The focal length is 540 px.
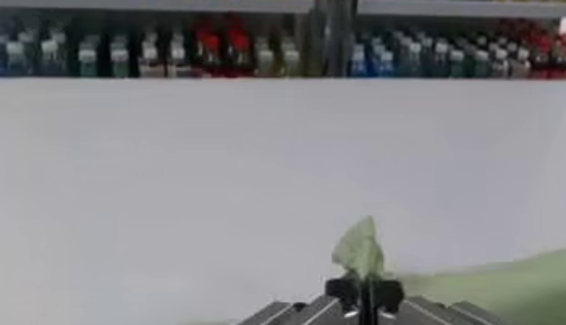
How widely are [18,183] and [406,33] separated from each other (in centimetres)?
147.9

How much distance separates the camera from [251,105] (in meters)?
0.52

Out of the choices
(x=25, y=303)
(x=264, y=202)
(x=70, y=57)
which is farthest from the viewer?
(x=70, y=57)

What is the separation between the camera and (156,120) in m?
0.48

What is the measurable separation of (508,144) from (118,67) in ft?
3.63

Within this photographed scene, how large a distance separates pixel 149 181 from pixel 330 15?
100.8cm

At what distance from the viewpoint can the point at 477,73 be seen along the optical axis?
153.2 cm

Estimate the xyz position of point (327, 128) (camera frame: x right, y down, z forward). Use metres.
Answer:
(0.042, -0.031, 0.483)

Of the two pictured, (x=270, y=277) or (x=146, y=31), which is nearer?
(x=270, y=277)

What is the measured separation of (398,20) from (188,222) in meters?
1.51

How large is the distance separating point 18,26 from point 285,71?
2.341 ft

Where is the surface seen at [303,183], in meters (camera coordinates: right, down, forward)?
(0.016, 0.016, 0.399)

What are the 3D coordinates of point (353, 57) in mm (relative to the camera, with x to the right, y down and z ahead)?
(199, -291, 1471)

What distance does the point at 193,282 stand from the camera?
302mm

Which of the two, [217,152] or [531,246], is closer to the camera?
[531,246]

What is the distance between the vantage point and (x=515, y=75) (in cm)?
155.5

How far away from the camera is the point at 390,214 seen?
36.9 centimetres

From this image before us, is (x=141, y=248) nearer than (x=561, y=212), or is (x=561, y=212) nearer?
(x=141, y=248)

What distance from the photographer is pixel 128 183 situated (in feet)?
1.27

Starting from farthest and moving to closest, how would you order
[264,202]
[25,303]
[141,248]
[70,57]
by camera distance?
[70,57], [264,202], [141,248], [25,303]

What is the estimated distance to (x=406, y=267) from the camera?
0.32 metres

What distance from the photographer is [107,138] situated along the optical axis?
445 mm

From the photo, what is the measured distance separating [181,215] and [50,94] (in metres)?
0.23
